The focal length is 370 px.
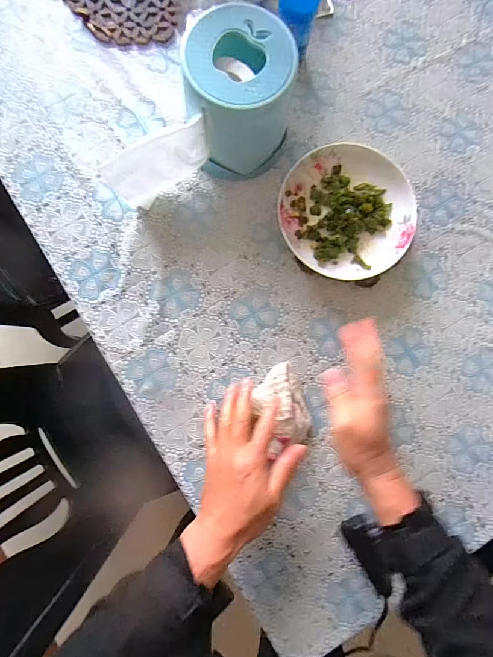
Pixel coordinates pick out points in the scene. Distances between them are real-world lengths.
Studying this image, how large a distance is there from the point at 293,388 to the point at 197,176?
1.015 feet

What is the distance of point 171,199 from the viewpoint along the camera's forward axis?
49.5cm

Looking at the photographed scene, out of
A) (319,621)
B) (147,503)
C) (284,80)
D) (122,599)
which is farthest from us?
(147,503)

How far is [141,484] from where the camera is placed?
800 mm

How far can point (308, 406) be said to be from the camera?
1.570 ft

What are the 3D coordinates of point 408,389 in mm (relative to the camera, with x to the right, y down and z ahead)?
(220, 83, 496)

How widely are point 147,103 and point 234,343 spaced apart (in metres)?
0.345

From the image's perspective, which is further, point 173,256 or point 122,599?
point 173,256

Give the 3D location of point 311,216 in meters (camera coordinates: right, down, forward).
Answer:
(0.085, -0.147, 0.484)

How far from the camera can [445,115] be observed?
52.6 cm

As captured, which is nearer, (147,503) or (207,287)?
(207,287)

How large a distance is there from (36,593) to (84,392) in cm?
38.6

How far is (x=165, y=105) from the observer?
505mm

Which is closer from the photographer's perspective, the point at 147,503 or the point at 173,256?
the point at 173,256

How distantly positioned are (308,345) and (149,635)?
34.5cm

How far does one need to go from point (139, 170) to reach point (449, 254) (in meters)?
0.425

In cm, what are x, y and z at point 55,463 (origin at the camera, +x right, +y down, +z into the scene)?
(-36.6, 25.8, 69.3)

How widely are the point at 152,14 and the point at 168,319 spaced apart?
42.0 centimetres

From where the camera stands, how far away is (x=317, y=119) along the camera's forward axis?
1.701 feet

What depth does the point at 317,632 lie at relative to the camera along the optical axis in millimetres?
463

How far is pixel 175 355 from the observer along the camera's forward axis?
480mm

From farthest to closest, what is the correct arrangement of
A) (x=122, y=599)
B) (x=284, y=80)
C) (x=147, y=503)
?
(x=147, y=503) → (x=284, y=80) → (x=122, y=599)

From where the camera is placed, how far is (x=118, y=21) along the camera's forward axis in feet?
1.653
